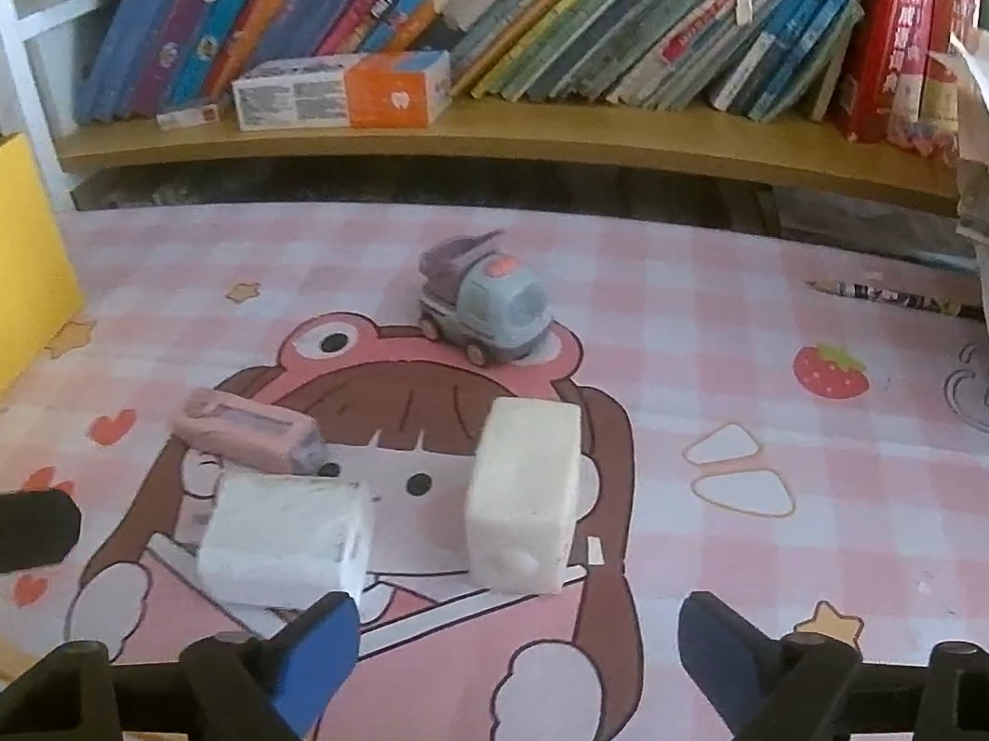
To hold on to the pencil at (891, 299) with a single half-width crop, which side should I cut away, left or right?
Left

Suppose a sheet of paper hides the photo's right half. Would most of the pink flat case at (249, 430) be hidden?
No

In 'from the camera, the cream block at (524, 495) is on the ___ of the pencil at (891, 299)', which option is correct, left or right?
Left

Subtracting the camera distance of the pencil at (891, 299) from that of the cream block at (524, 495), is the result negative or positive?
Negative

